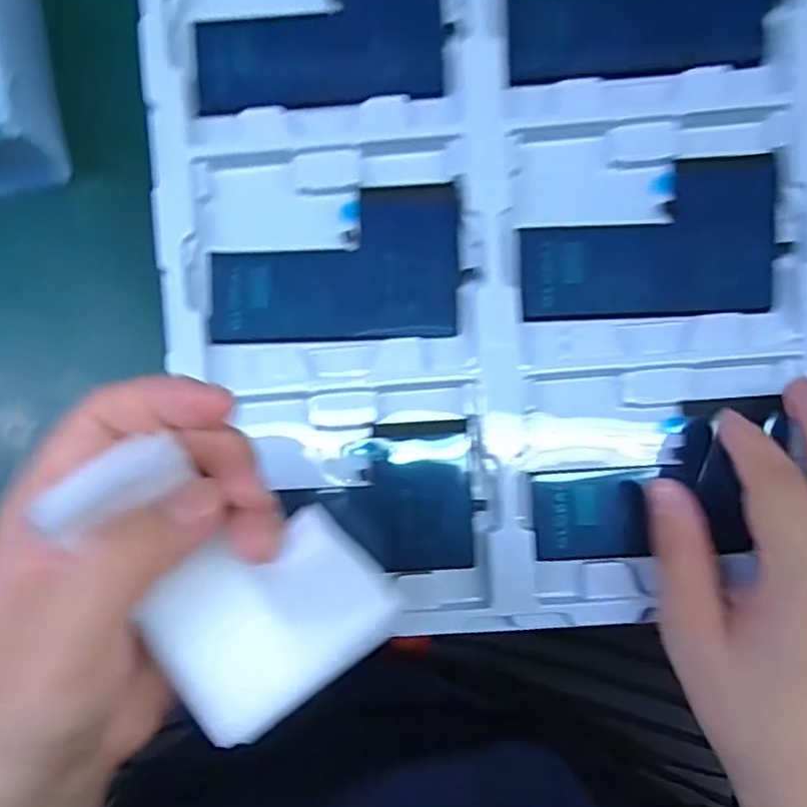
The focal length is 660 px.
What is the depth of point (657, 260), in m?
0.274
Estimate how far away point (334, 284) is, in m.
0.281
